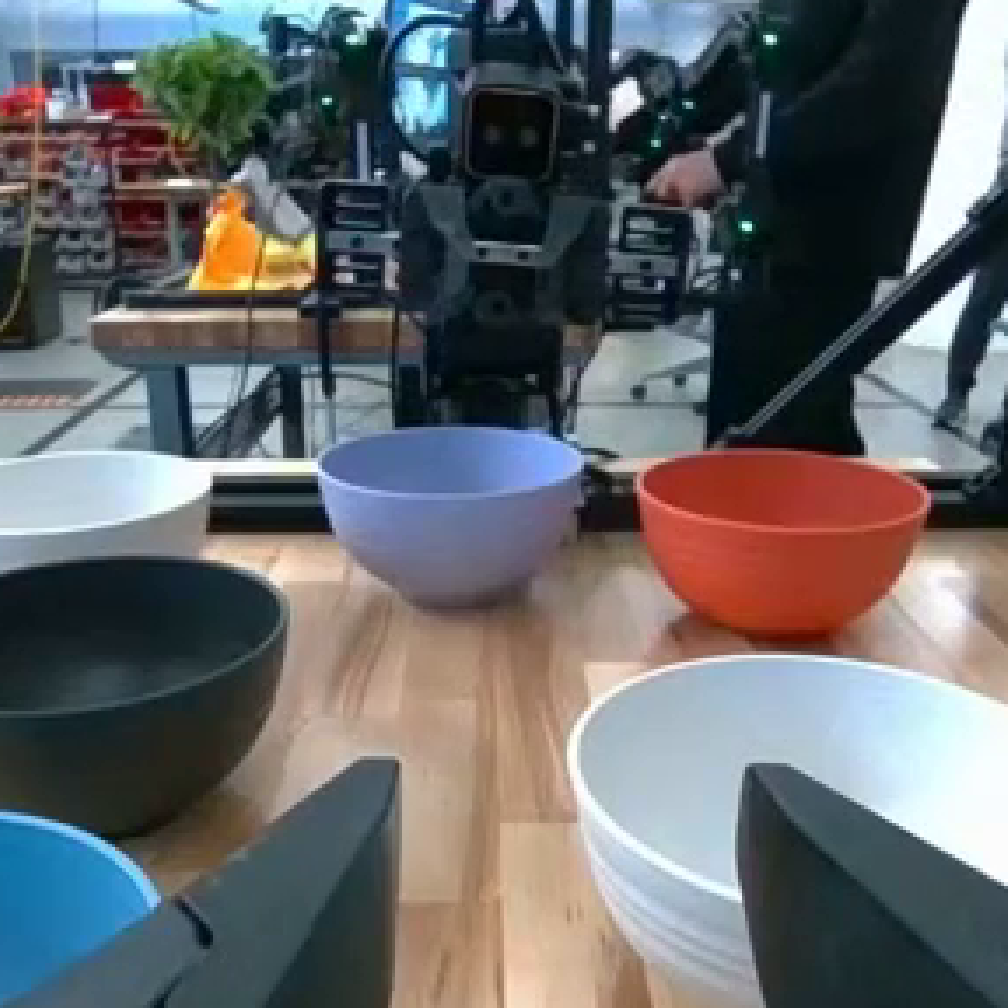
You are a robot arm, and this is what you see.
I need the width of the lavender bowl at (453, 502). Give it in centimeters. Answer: 12.6
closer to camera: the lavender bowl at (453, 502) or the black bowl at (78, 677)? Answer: black bowl
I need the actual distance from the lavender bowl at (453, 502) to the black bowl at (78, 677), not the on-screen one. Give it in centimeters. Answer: 19.5
